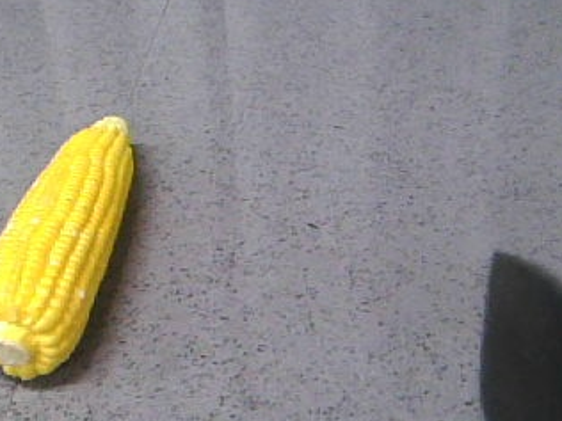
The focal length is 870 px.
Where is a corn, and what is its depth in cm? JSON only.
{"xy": [31, 297], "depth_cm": 35.6}
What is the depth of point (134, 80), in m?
0.60
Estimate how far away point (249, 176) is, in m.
0.49
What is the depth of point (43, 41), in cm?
66.2
